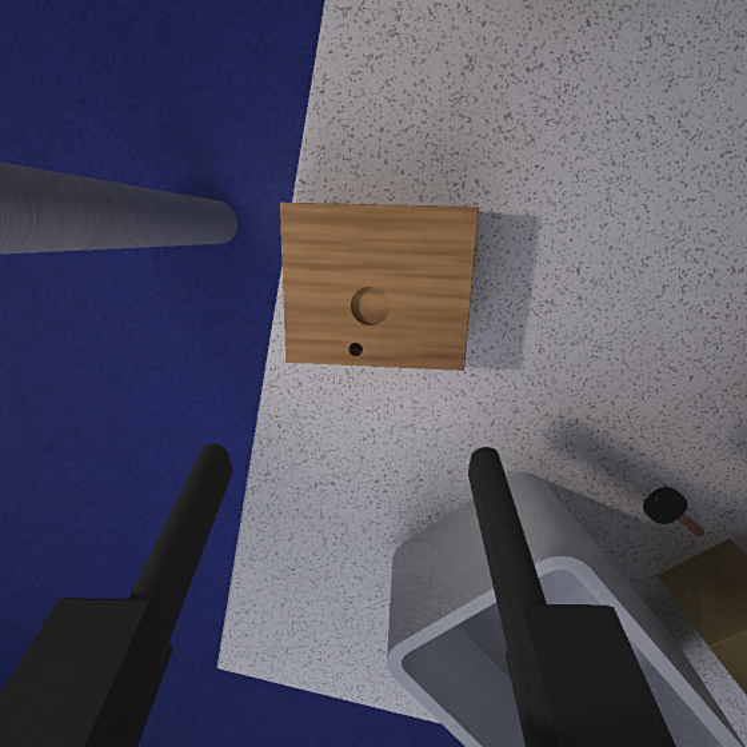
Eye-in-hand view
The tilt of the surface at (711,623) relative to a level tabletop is 90 degrees.
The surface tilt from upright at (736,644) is 90 degrees.
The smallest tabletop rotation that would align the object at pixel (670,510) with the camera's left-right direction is 37 degrees.
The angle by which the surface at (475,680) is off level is 90 degrees.
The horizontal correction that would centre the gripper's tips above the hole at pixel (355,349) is 0.014 meters.
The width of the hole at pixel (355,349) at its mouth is 0.008 meters.
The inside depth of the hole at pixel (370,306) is 0.005 meters.
